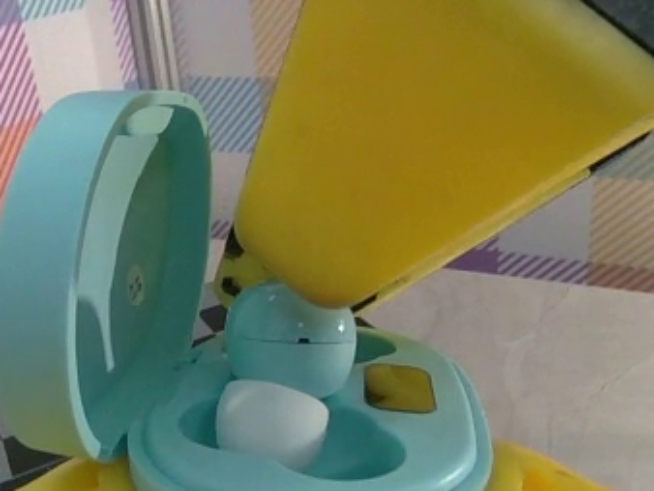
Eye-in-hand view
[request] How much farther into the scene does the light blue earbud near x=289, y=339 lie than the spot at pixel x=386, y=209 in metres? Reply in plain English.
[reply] The camera's distance to the light blue earbud near x=289, y=339 is greater than its distance to the spot at pixel x=386, y=209 by 0.022 m.
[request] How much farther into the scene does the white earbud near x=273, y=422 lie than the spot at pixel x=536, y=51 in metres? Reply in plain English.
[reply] The camera's distance to the white earbud near x=273, y=422 is greater than its distance to the spot at pixel x=536, y=51 by 0.025 m.
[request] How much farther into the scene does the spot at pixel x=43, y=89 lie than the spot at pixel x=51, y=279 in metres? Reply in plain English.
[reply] The camera's distance to the spot at pixel x=43, y=89 is greater than its distance to the spot at pixel x=51, y=279 by 0.648 m.
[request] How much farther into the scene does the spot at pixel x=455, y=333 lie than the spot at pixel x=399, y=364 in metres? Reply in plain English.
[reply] The camera's distance to the spot at pixel x=455, y=333 is greater than its distance to the spot at pixel x=399, y=364 by 0.520 m.
